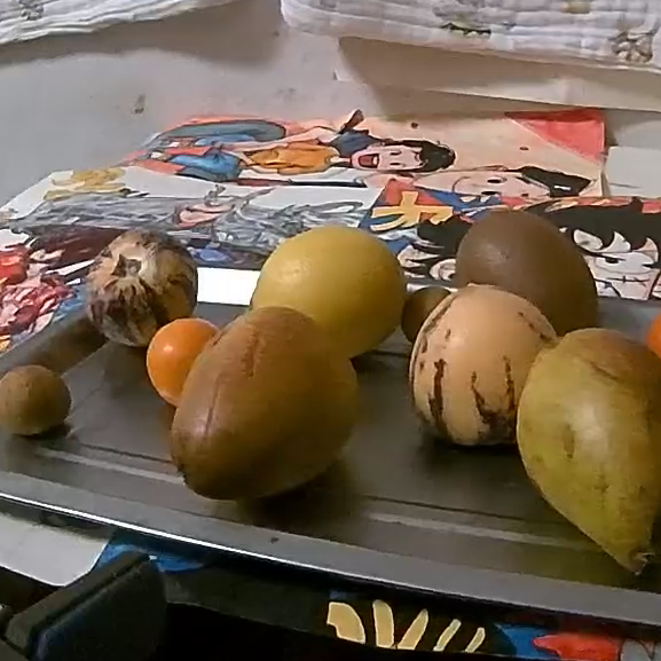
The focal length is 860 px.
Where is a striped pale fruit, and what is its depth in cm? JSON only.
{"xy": [480, 363], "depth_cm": 27.0}
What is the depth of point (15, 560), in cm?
23.6
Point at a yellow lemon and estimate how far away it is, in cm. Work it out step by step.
Pixel: (331, 289)
Endpoints: (273, 252), (402, 318)
Size in pixels = sqrt((402 - 273)^2 + (318 - 252)^2) = 145 px
Physical size ≈ 5.9 cm
Distance = focal length * physical size / size in pixels = 860 * 5.9 / 145 = 35.0 cm
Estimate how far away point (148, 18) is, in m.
0.65
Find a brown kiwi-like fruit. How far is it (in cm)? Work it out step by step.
Pixel: (526, 266)
Endpoints: (466, 232), (597, 295)
Size in pixels = sqrt((597 - 466)^2 + (295 - 232)^2) = 145 px
Physical size ≈ 5.8 cm
Distance = focal length * physical size / size in pixels = 860 * 5.8 / 145 = 34.4 cm
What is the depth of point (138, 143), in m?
0.75
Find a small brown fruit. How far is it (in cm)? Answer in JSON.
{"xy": [31, 398], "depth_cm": 28.7}
